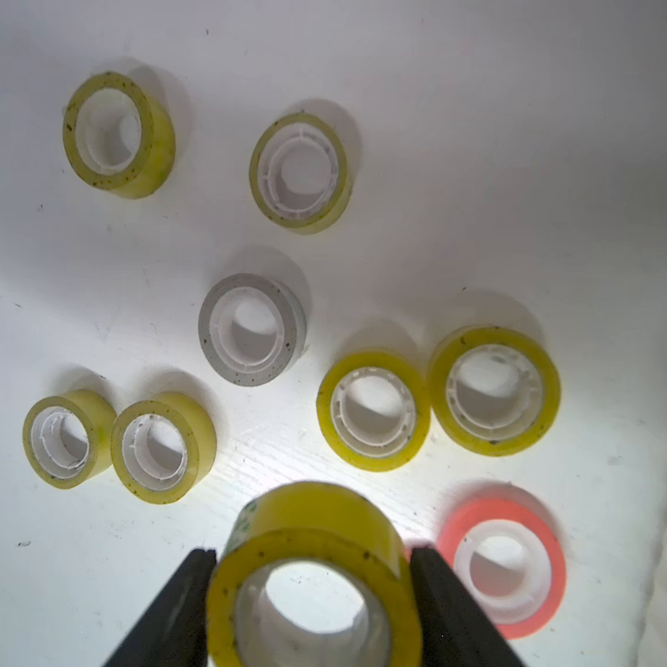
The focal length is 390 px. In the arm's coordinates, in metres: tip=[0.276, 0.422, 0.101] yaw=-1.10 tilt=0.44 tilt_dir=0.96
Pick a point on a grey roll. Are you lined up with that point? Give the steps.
Grey roll: pixel (252, 328)
Going straight down, the gripper lands at: (347, 454)
Gap right in the picture ≈ -0.047 m
Gap up in the picture ≈ 0.051 m
Picture right, in the arm's axes = (cos(yaw), sin(yaw)) = (cos(-1.10), sin(-1.10)) = (0.454, -0.891)
Picture up, in the arm's axes = (-sin(yaw), cos(yaw)) = (0.891, 0.454)
Move = gap right × picture right + gap up × picture up = -0.047 × (0.454, -0.891) + 0.051 × (0.891, 0.454) = (0.024, 0.065) m
New position = tip + move = (0.276, 0.422) + (0.024, 0.065) = (0.300, 0.487) m
Length of the move = √(0.024² + 0.065²) = 0.069 m
Lined up (within 0.02 m)? 0.069 ≥ 0.02, so no
